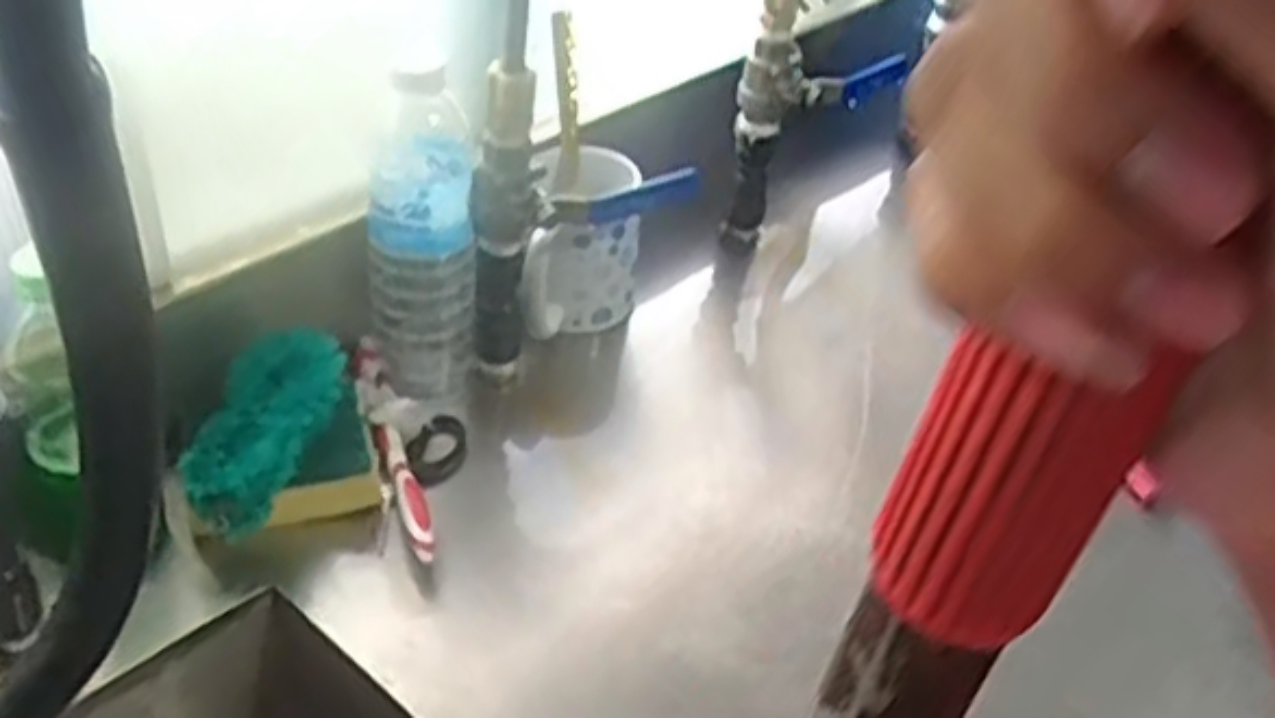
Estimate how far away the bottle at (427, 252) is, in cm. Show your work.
Edge pixels: (421, 67), (421, 400)
Actual size ≈ 19.2 cm
Apparent size = 400 - 67 = 333 px
Focal length ≈ 1290 px
Depth = focal length * actual size / apparent size = 1290 * 19.2 / 333 = 74.4 cm
